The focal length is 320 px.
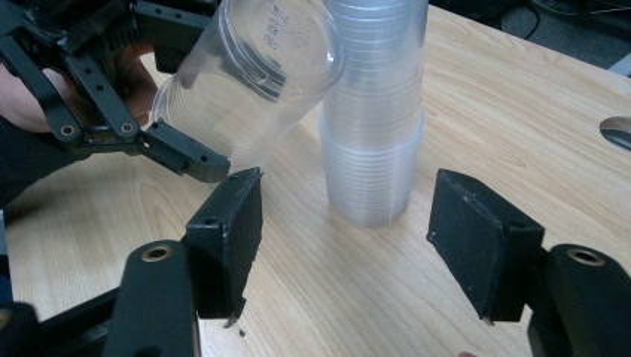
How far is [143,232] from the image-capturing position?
28.8cm

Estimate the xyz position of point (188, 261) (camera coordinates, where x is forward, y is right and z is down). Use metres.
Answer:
(0.066, -0.026, 0.017)

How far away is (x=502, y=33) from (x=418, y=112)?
13.08 inches

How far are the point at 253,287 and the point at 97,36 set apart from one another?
187 millimetres

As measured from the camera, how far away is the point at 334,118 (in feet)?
0.653

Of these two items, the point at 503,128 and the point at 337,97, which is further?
the point at 503,128

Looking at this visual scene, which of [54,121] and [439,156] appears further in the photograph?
[439,156]

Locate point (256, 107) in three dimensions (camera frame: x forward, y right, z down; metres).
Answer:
(0.127, -0.023, -0.028)

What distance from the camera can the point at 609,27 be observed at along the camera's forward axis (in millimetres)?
1419

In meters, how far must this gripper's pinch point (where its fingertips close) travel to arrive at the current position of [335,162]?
0.110

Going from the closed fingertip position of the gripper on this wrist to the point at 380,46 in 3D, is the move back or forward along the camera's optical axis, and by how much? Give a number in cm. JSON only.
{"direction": "forward", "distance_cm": 4.1}

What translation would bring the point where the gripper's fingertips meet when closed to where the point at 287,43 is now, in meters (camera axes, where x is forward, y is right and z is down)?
(0.007, -0.019, -0.056)

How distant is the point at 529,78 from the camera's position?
36.7 centimetres

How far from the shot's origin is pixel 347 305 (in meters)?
0.233

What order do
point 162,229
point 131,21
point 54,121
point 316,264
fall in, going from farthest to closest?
1. point 162,229
2. point 316,264
3. point 131,21
4. point 54,121

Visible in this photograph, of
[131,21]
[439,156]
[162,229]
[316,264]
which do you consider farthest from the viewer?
[439,156]

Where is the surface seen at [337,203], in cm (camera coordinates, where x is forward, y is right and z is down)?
(26.5, 1.8, 2.0)

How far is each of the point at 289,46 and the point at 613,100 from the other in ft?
1.259

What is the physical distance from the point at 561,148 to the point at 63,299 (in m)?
0.452

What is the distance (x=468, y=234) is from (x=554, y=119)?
1.057 ft

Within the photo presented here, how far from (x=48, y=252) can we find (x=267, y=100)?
28.8cm

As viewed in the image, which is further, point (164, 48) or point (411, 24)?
point (164, 48)

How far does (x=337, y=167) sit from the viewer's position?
0.224 meters

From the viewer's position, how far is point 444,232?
9.6 centimetres

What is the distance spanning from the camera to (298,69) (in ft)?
0.391

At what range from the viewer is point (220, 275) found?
7.2 cm

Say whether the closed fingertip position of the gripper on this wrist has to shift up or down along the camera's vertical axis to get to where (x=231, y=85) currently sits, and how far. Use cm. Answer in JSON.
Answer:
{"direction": "up", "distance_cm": 4.1}
